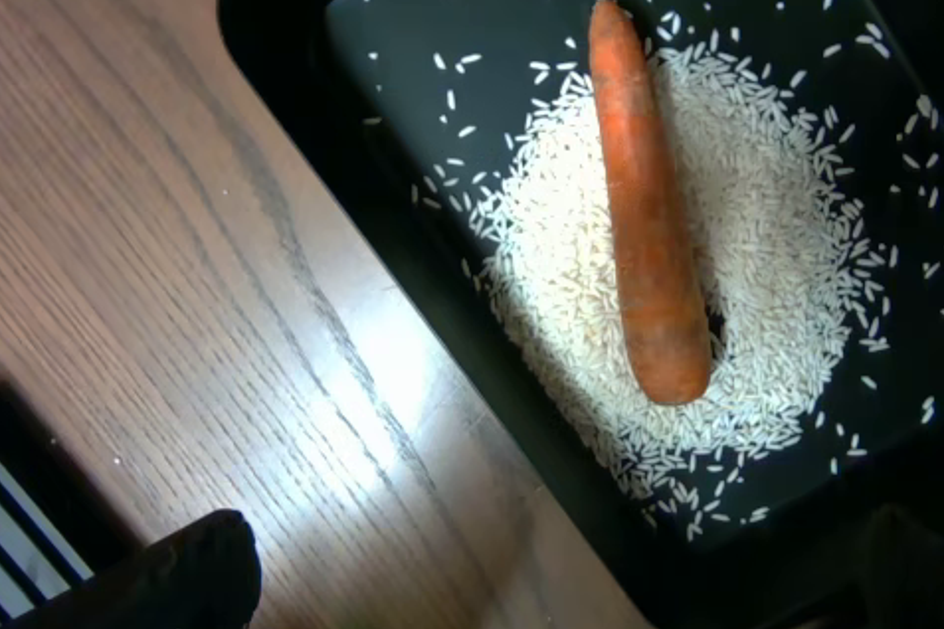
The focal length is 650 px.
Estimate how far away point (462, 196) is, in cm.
23.2
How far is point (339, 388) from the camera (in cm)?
25.6
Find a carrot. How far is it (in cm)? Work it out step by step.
Location: (660, 295)
Edge pixels: (620, 8), (676, 402)
Apparent size = √((676 − 620)² + (402 − 8)²) = 398 px
True size ≈ 12.7 cm
Depth = focal length × true size ÷ apparent size = 650 × 12.7 ÷ 398 = 20.7 cm
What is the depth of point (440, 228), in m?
0.235
